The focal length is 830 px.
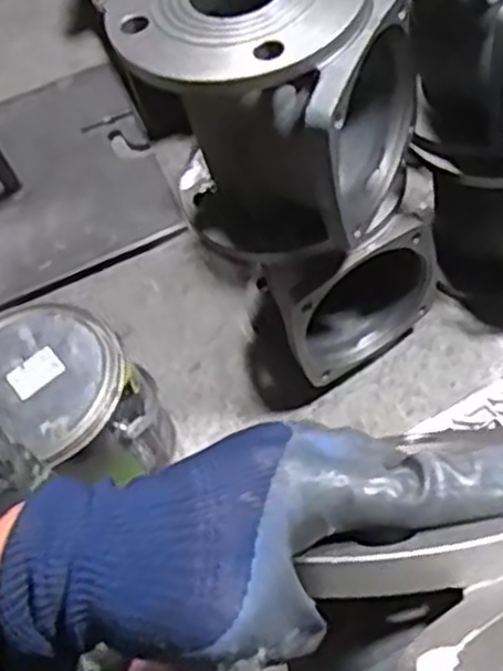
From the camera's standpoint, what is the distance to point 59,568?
0.923 ft

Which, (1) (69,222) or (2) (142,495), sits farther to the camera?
(1) (69,222)

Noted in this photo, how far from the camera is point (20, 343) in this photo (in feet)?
2.405

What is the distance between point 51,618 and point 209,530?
0.057 meters

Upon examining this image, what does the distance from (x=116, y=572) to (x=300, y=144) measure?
333mm

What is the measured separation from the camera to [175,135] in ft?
3.461

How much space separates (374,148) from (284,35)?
0.152m

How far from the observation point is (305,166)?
1.798 ft

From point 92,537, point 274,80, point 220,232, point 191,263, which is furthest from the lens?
point 191,263

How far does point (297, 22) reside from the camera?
1.719 ft

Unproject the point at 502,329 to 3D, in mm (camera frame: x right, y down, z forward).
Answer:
(258, -6, 825)

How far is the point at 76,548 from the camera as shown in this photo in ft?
0.929

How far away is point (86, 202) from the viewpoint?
100.0 centimetres

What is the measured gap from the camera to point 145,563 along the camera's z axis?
276mm

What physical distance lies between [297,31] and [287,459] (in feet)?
1.096

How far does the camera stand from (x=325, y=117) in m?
0.506

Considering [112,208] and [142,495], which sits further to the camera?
[112,208]

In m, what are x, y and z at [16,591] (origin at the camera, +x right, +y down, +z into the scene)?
(-0.071, 0.078, 0.277)

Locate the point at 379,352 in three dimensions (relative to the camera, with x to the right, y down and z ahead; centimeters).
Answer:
(13.1, 1.6, 83.0)

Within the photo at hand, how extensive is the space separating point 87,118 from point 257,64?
61.3 cm

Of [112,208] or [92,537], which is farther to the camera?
[112,208]

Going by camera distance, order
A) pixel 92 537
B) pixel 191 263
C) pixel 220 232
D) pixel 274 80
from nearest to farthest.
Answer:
1. pixel 92 537
2. pixel 274 80
3. pixel 220 232
4. pixel 191 263

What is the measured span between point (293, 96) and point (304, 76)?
0.056 feet
